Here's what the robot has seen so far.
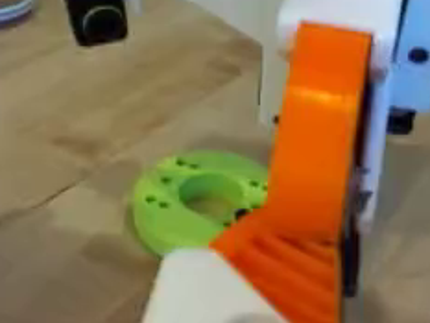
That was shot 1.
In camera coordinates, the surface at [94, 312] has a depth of 358 millimetres.
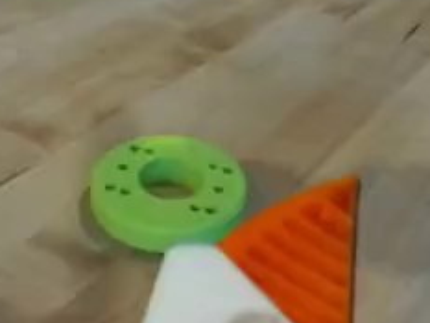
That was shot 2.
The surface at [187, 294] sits 119 millimetres from the camera.
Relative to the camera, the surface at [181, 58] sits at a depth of 550 millimetres.
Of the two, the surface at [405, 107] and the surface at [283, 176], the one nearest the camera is the surface at [283, 176].
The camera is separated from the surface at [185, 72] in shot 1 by 550 millimetres.
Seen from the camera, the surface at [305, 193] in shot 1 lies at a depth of 124 millimetres.
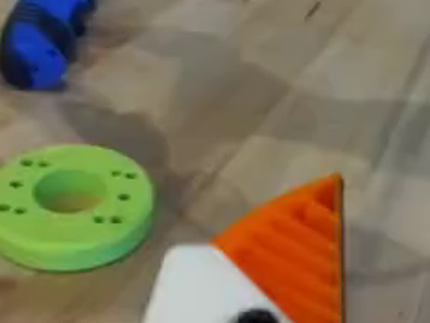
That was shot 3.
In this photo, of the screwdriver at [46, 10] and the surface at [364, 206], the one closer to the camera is the surface at [364, 206].
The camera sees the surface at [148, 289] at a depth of 363 millimetres.
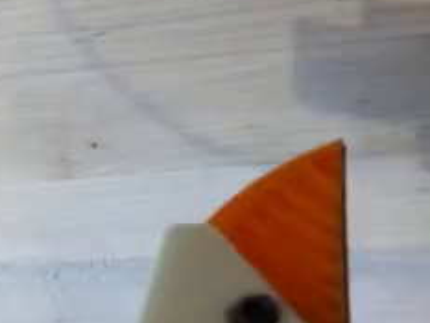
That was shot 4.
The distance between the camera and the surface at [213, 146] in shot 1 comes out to 472 millimetres.
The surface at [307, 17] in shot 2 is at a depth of 635 millimetres.
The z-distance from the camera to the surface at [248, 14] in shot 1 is 272 millimetres.
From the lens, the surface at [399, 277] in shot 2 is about 380 millimetres away.
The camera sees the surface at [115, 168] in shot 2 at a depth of 404 millimetres.
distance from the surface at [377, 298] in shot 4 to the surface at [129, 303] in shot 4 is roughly 132 millimetres
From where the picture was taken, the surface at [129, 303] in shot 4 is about 361 millimetres away.
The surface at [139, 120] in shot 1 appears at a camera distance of 496 millimetres.
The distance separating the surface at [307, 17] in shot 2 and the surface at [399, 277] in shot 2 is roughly 329 millimetres.
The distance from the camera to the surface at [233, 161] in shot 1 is 429 millimetres.
